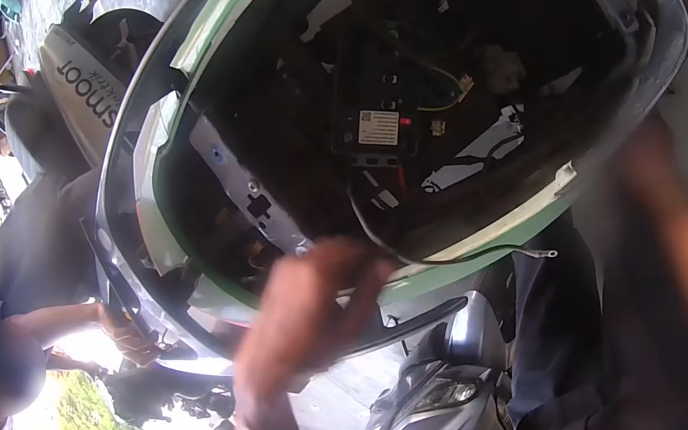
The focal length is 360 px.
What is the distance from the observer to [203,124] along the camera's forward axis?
12.73 inches

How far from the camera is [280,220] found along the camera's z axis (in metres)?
0.35

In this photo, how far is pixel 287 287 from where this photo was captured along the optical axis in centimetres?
23.2

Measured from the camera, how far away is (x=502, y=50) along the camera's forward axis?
0.43 meters

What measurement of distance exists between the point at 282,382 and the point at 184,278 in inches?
9.54

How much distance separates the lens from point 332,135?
380 mm

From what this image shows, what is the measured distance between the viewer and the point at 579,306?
1.520ft

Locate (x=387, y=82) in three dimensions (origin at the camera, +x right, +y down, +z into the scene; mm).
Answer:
(43, -142, 359)

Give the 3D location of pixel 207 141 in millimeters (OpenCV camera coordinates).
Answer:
(-140, -70, 332)

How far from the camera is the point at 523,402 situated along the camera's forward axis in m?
0.41

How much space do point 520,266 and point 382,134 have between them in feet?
1.41

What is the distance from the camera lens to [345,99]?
0.36 m

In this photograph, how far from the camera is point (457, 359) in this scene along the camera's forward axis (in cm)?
92.8

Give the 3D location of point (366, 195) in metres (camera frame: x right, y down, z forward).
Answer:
(0.028, -0.024, 0.439)
